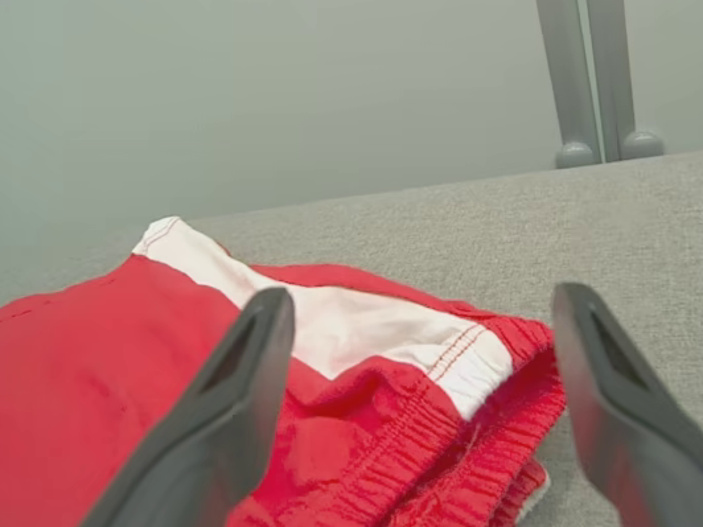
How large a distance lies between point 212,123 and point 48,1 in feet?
0.741

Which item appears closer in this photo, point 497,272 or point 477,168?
point 497,272

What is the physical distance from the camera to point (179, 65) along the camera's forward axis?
759 millimetres

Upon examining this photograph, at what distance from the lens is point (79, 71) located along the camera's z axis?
0.810m

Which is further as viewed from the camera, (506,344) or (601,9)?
(601,9)

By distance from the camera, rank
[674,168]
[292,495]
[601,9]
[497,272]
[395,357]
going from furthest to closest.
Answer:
[601,9]
[674,168]
[497,272]
[395,357]
[292,495]

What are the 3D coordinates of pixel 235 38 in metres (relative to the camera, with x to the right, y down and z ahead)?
(-0.124, -0.245, 0.716)

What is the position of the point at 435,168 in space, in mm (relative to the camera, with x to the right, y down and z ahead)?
(97, -108, 735)

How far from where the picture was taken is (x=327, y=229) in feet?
1.348

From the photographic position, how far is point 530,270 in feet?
0.983

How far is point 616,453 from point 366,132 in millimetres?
677

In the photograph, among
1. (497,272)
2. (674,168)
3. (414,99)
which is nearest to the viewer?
(497,272)

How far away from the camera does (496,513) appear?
0.180 metres

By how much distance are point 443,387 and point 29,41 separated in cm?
79.8

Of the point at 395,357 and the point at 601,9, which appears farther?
the point at 601,9

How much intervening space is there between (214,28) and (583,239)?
54.2 cm

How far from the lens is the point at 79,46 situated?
2.577 feet

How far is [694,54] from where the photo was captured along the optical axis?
57.8 cm

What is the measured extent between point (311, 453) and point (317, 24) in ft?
1.872

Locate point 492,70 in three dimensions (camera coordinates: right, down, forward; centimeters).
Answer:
(14.4, -19.5, 64.7)

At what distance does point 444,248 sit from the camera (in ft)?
1.125

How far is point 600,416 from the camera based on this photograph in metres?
0.084

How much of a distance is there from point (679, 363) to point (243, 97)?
2.054 feet
